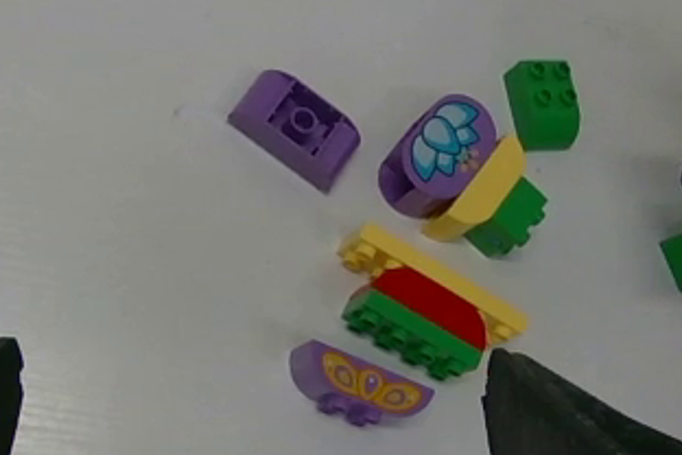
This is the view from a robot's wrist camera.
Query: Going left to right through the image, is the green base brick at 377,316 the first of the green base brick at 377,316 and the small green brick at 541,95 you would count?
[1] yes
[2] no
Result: [1] yes
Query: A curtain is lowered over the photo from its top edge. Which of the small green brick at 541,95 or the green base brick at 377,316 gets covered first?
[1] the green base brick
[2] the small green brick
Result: [2] the small green brick
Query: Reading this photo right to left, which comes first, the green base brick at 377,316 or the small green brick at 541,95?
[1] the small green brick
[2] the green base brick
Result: [1] the small green brick
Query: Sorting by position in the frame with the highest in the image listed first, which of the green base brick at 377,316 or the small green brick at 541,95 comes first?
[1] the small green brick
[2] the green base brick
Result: [1] the small green brick
